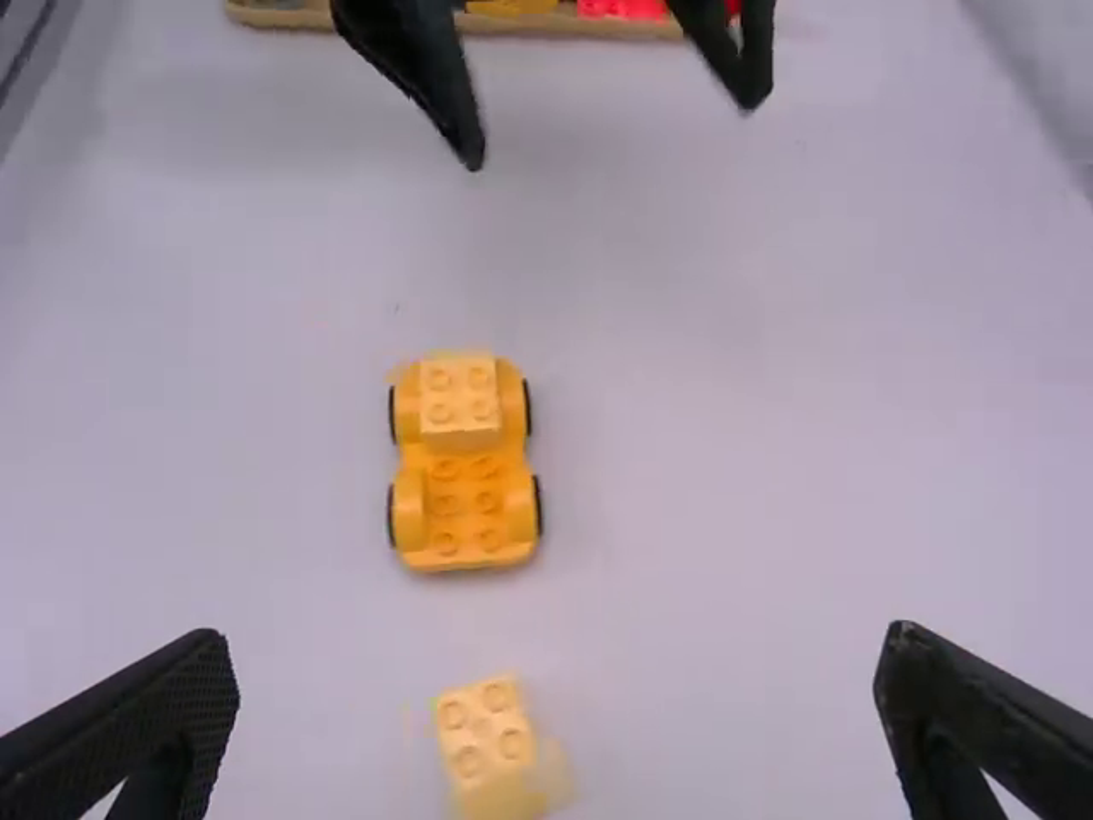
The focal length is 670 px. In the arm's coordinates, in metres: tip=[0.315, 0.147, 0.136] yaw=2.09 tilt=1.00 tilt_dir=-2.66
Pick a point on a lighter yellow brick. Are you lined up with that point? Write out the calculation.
Lighter yellow brick: pixel (458, 402)
Going straight down, the gripper lands at: (525, 754)
Error right in the picture ≈ -0.030 m
Error up in the picture ≈ 0.127 m
Picture right, in the arm's axes = (cos(yaw), sin(yaw)) = (cos(2.09), sin(2.09)) = (-0.496, 0.868)
Picture up, in the arm's axes = (-sin(yaw), cos(yaw)) = (-0.868, -0.496)
Move = error right × picture right + error up × picture up = -0.030 × (-0.496, 0.868) + 0.127 × (-0.868, -0.496) = (-0.095, -0.089) m
Target = tip + move = (0.315, 0.147) + (-0.095, -0.089) = (0.220, 0.058) m
Distance to move = √((-0.095)² + (-0.089)²) = 0.130 m
Lined up (within 0.02 m)? 0.130 ≥ 0.02, so no
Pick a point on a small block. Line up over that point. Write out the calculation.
Small block: pixel (487, 737)
Going straight down, the gripper lands at: (525, 754)
Error right in the picture ≈ -0.013 m
Error up in the picture ≈ 0.005 m
Picture right, in the arm's axes = (cos(yaw), sin(yaw)) = (cos(2.09), sin(2.09)) = (-0.496, 0.868)
Picture up, in the arm's axes = (-sin(yaw), cos(yaw)) = (-0.868, -0.496)
Move = error right × picture right + error up × picture up = -0.013 × (-0.496, 0.868) + 0.005 × (-0.868, -0.496) = (0.002, -0.014) m
Target = tip + move = (0.315, 0.147) + (0.002, -0.014) = (0.317, 0.133) m
Distance to move = √(0.002² + (-0.014)²) = 0.014 m
Already lined up (within 0.02 m)? 0.014 < 0.02, so yes
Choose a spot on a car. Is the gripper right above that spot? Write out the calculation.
Car: pixel (465, 515)
Going straight down, the gripper lands at: (525, 754)
Error right in the picture ≈ -0.026 m
Error up in the picture ≈ 0.086 m
Picture right, in the arm's axes = (cos(yaw), sin(yaw)) = (cos(2.09), sin(2.09)) = (-0.496, 0.868)
Picture up, in the arm's axes = (-sin(yaw), cos(yaw)) = (-0.868, -0.496)
Move = error right × picture right + error up × picture up = -0.026 × (-0.496, 0.868) + 0.086 × (-0.868, -0.496) = (-0.062, -0.065) m
Target = tip + move = (0.315, 0.147) + (-0.062, -0.065) = (0.253, 0.082) m
Distance to move = √((-0.062)² + (-0.065)²) = 0.090 m
Lined up (within 0.02 m)? 0.090 ≥ 0.02, so no
